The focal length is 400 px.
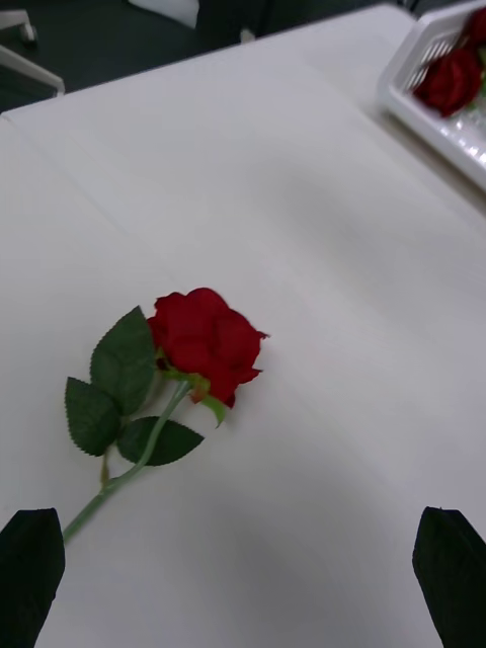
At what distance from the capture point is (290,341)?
35.5cm

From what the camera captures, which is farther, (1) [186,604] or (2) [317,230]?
(2) [317,230]

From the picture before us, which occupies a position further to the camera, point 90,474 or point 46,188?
point 46,188

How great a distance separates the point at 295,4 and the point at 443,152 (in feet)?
8.293

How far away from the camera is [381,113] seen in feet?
1.975

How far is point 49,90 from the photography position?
4.582 feet

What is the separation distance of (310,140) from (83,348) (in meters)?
0.397

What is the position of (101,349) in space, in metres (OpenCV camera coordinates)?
(-0.094, 0.017, 0.268)

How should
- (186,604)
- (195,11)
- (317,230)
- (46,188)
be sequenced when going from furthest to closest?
(195,11) > (317,230) > (46,188) > (186,604)

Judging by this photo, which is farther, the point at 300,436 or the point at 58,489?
the point at 300,436

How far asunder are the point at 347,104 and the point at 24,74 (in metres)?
1.256

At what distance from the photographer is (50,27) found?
5.259 ft

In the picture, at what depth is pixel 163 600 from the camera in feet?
0.785

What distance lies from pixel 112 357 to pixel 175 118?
323 mm

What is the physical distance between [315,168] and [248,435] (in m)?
0.344

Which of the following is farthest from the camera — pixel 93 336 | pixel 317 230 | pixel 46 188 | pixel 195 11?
pixel 195 11

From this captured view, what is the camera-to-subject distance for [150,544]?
0.251m

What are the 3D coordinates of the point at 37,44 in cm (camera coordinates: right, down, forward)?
(-79.3, -109.8, 153.5)

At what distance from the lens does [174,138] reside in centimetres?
44.0

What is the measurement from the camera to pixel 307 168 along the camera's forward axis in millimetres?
483

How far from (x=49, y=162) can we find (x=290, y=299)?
0.862ft

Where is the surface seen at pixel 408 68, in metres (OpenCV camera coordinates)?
(0.241, -0.369, 0.564)

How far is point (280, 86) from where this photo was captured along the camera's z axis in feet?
1.826
